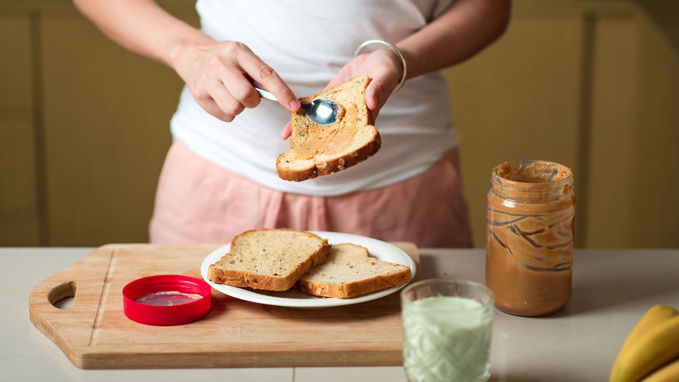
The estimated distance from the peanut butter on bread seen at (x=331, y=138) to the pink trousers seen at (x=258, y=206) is 7.7 inches.
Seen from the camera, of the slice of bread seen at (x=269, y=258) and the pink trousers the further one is the pink trousers.
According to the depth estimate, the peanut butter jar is 38.6 inches from the camera.
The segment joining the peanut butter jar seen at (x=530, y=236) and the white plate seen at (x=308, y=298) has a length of 8.5 inches.
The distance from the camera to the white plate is 39.9 inches.
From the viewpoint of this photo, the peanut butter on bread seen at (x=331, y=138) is 43.1 inches away.
